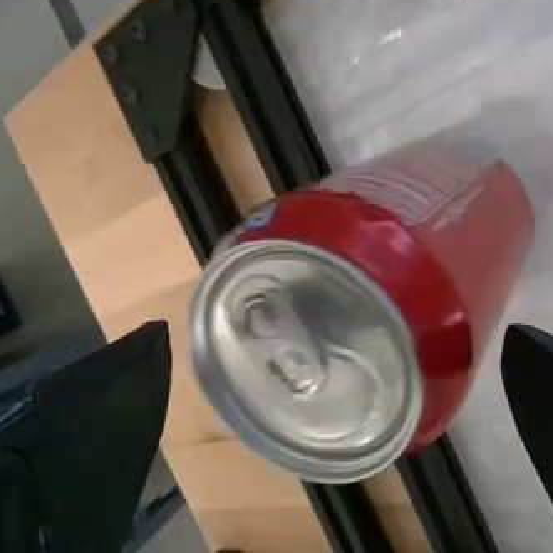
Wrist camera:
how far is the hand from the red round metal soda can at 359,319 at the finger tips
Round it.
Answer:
1 centimetre
